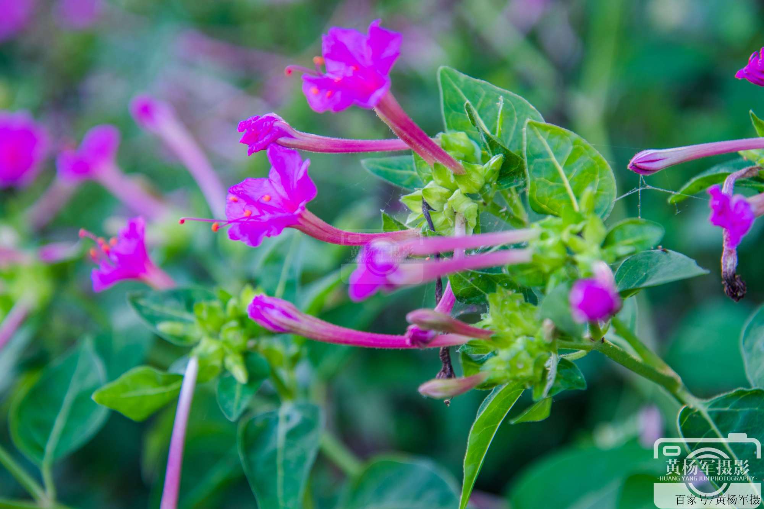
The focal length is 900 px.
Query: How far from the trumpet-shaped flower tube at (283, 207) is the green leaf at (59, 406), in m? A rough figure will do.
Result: I get 0.13m.
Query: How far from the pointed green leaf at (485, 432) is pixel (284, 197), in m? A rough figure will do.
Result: I get 0.08m.
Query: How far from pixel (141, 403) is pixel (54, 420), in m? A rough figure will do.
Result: I get 0.06m.
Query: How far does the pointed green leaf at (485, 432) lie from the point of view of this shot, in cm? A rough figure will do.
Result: The pointed green leaf at (485, 432) sits about 23cm away.
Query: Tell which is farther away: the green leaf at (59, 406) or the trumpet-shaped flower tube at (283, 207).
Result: The green leaf is the farther one.
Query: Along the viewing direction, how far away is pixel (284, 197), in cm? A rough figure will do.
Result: It's about 23cm away.
